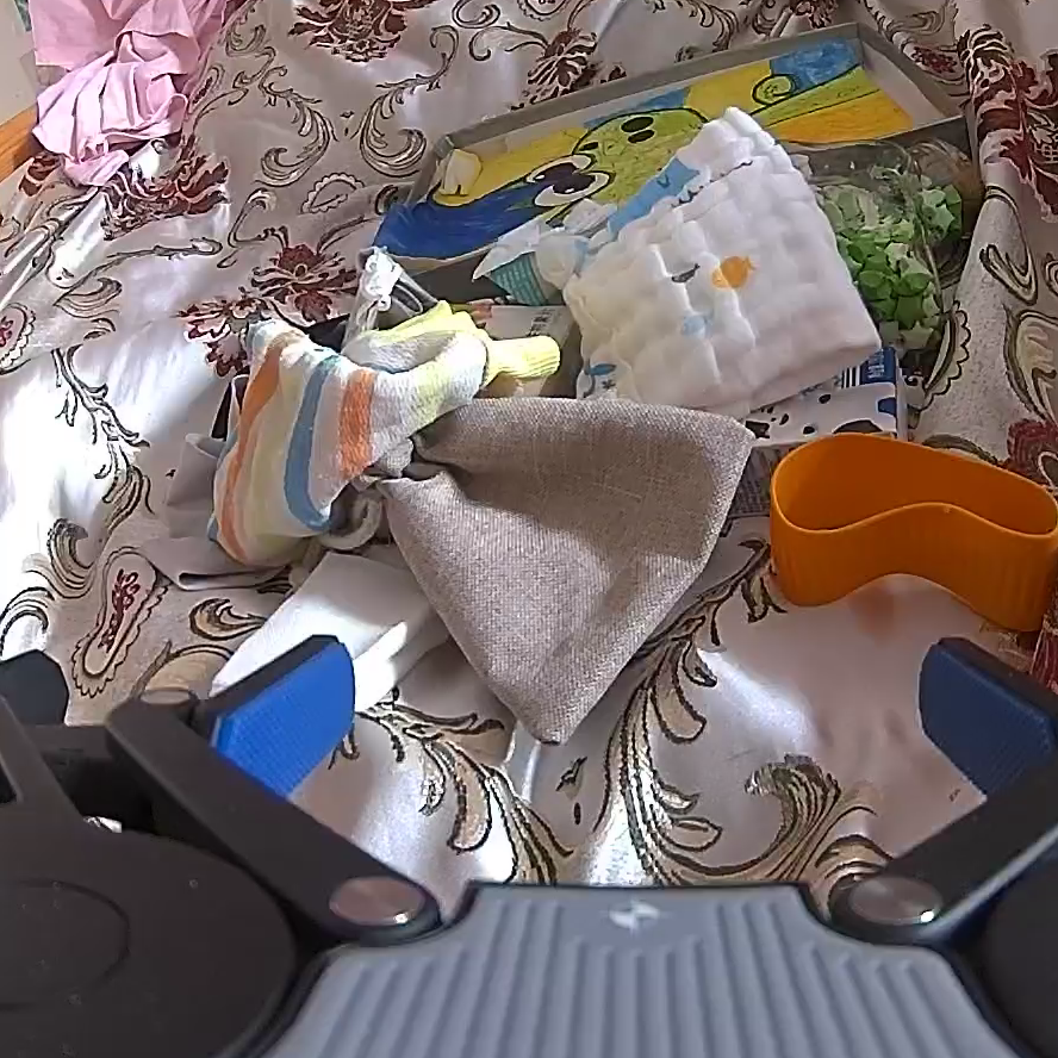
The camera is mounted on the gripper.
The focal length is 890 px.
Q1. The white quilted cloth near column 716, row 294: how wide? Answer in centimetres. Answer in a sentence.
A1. The true width of the white quilted cloth near column 716, row 294 is 10.9 cm.

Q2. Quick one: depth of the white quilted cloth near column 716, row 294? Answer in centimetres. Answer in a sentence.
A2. From where the picture was taken, the white quilted cloth near column 716, row 294 is about 32.5 cm away.

